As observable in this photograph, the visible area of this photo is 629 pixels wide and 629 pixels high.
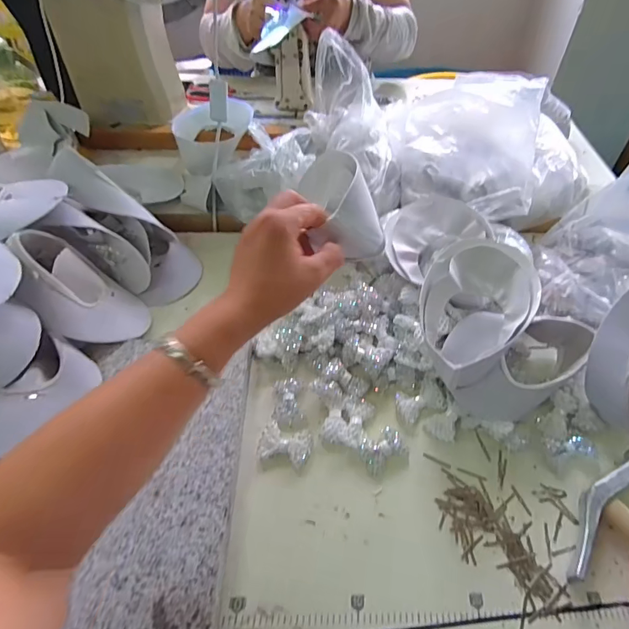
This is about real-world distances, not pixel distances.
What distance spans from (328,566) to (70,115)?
75.0 centimetres

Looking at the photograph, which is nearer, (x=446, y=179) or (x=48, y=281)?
(x=48, y=281)

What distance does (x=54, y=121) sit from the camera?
68.5 cm

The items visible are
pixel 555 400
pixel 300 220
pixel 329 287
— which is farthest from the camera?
pixel 329 287

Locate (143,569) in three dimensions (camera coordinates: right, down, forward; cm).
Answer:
(-13.7, 20.6, 36.3)

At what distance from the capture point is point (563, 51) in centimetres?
148.7

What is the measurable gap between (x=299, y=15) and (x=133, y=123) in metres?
0.369

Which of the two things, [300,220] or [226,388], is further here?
[226,388]

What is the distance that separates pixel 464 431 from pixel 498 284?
0.163m

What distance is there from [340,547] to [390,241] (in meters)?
0.339

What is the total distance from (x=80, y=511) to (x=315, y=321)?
29.7 cm

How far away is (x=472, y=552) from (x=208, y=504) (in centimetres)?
24.0

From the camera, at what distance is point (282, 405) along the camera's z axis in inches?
18.16

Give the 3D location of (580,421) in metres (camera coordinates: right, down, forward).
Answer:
(0.286, 0.114, 0.426)

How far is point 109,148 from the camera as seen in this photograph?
30.87 inches

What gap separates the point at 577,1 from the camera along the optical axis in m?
1.385

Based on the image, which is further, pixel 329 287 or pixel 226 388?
pixel 329 287

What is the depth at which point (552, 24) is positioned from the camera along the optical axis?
150.7cm

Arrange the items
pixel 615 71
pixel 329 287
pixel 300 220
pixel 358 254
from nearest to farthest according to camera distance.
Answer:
1. pixel 300 220
2. pixel 358 254
3. pixel 329 287
4. pixel 615 71

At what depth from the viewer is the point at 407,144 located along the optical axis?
609mm

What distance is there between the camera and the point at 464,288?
440 millimetres

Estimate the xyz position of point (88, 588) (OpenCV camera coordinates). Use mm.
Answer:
(-176, 215, 357)

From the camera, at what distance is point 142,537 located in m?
0.379
